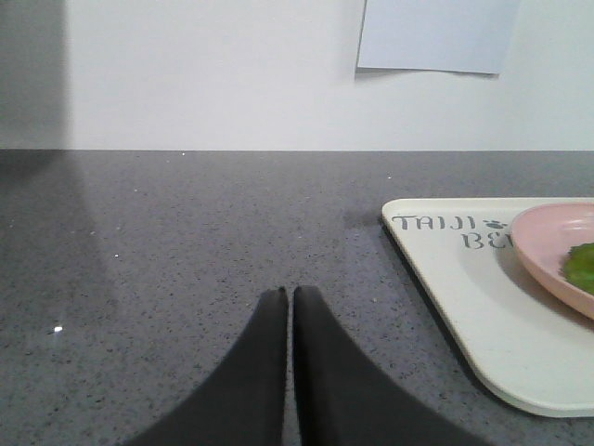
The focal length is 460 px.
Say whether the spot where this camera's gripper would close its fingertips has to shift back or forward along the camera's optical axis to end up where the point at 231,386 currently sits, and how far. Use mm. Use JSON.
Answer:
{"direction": "back", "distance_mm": 48}

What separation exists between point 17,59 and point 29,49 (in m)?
0.020

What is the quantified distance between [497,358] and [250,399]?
24.2 centimetres

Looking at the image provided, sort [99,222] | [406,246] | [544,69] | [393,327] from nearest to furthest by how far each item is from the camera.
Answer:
[393,327] < [406,246] < [99,222] < [544,69]

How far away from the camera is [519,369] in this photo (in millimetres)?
255

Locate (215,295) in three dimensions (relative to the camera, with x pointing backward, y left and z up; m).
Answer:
(-0.317, 0.048, -0.065)

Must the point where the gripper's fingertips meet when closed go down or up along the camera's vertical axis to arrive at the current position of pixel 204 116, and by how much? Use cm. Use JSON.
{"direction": "up", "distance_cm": 14.5}

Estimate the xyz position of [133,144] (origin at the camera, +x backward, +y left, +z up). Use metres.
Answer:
(-0.613, 0.204, 0.078)

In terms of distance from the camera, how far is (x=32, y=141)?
0.598m

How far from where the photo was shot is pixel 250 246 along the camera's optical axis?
1.270 ft

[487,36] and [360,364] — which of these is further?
[487,36]

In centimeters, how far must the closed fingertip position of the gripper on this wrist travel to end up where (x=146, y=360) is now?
16.7

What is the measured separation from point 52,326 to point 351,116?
0.462 m

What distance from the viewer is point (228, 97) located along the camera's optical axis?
603 mm

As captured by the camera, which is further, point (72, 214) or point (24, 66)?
point (24, 66)

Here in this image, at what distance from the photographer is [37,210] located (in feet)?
1.452

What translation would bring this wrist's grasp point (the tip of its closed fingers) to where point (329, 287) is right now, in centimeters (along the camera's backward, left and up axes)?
(-21.1, -3.2, -3.2)

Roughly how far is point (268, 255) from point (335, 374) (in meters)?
0.298

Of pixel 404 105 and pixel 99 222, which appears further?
pixel 404 105

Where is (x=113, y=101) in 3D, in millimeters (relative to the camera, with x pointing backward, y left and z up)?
(-590, 221, 130)

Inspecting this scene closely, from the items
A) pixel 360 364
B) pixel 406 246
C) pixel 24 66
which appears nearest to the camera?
pixel 360 364

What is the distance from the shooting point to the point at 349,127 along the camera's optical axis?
63.6cm

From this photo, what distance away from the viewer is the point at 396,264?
0.364m

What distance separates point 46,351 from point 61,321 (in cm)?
2.9

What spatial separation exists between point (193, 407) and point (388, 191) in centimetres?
46.9

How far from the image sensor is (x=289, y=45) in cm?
58.9

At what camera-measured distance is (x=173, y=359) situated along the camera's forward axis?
10.18 inches
